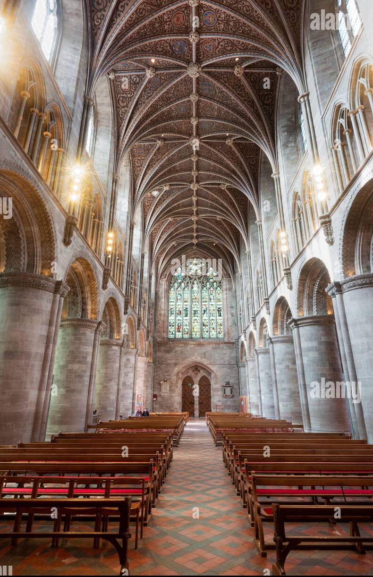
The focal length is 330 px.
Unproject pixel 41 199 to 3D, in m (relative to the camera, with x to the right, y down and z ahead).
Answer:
(-3.97, -2.44, 9.29)

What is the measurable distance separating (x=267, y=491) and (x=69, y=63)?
14490mm

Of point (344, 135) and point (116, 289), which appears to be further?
point (116, 289)

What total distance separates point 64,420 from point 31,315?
5.07m

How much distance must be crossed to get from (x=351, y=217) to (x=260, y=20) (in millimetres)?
10111

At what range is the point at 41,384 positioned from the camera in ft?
30.3

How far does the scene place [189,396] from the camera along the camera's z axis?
3374cm

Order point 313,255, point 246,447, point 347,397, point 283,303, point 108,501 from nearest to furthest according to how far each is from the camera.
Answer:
point 108,501 < point 246,447 < point 347,397 < point 313,255 < point 283,303

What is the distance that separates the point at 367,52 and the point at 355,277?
5.82 meters

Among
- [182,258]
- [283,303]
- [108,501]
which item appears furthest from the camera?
[182,258]

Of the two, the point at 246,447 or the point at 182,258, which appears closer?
the point at 246,447

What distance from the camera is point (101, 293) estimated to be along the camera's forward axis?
15.3 meters

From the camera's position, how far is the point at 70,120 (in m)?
11.8

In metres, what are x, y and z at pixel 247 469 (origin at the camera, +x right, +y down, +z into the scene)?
(0.87, 2.57, 4.72)

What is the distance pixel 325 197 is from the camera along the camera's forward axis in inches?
433

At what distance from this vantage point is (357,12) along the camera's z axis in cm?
994

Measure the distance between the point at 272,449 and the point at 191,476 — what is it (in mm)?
2178

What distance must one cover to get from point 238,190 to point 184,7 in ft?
43.0

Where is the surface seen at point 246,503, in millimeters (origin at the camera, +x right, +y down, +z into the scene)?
(955, 3422, 5282)

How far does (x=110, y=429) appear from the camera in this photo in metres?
11.5

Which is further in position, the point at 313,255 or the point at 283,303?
the point at 283,303

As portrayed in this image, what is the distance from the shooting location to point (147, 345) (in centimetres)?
2958

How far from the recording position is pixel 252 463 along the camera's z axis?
4739mm
